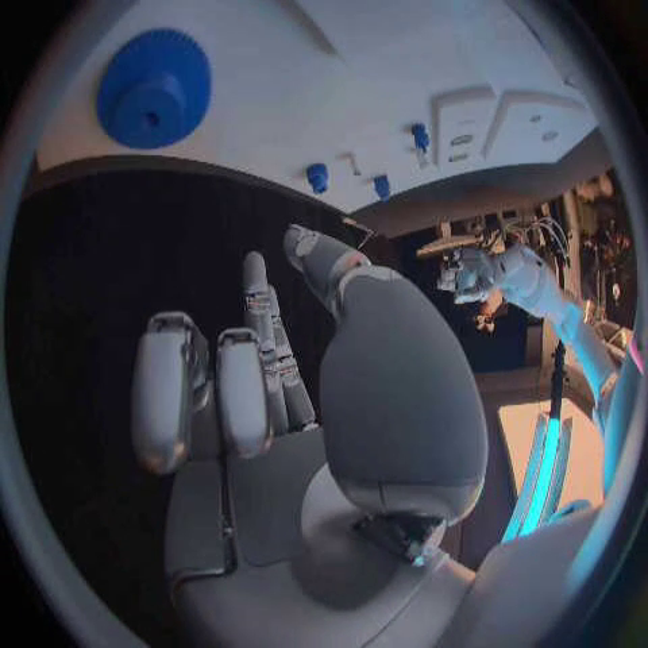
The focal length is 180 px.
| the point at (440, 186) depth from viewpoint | 243 mm |
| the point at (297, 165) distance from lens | 158 mm |
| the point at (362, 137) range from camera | 132 mm |
